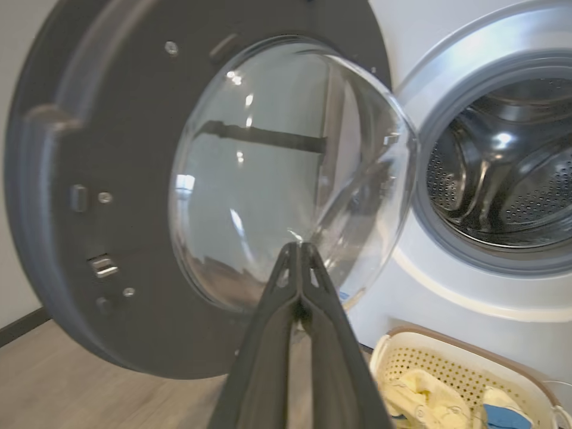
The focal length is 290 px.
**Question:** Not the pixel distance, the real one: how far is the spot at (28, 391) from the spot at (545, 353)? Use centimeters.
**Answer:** Estimated: 101.2 centimeters.

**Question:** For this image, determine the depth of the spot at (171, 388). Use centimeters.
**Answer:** Maybe 63.6 centimeters.

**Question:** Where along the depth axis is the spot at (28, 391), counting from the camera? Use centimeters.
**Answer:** That's 61.7 centimeters.

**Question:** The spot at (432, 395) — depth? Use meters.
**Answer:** It's about 0.488 meters away.

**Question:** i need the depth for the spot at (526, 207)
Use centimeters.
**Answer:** It's about 64.3 centimeters away.

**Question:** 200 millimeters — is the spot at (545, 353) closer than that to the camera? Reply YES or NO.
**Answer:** NO

